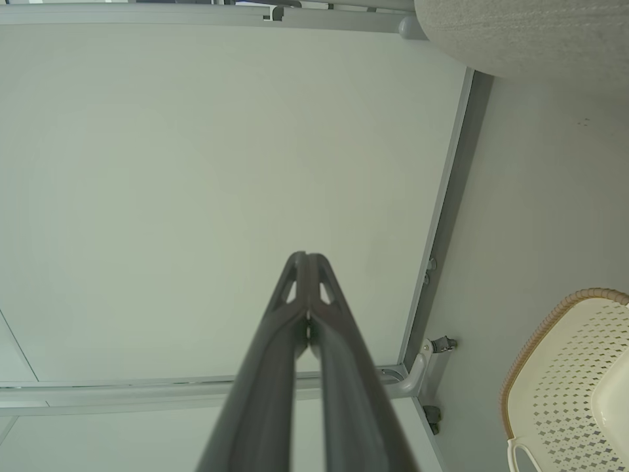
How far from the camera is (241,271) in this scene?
33.28 inches

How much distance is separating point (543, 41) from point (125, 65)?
0.683 m

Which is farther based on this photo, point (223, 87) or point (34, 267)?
point (34, 267)

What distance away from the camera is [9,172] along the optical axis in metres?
0.654

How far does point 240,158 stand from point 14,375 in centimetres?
99.6

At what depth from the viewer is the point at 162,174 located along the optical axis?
70.5 cm

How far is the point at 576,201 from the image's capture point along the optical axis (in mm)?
529

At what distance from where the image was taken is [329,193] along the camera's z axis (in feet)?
2.537

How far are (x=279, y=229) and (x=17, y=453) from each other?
896mm

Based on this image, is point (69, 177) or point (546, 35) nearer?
point (546, 35)

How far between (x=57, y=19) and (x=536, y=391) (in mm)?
1021

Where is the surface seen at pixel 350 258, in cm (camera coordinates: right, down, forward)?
(9.5, 6.2, 86.6)

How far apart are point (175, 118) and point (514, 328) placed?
2.707 feet

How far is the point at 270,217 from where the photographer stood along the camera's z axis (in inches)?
30.92

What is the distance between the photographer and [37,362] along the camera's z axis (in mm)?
909

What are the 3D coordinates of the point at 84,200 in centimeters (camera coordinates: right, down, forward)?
(-53.0, -8.2, 70.4)

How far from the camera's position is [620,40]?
0.163 m

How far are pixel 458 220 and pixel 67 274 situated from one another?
1.027 m

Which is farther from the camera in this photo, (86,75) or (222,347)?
(222,347)

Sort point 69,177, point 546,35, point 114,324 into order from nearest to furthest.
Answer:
point 546,35 → point 69,177 → point 114,324

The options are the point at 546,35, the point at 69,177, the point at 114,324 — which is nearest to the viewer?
the point at 546,35

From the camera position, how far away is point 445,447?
937 millimetres

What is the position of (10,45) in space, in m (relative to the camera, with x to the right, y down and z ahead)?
(-0.581, -0.365, 0.551)
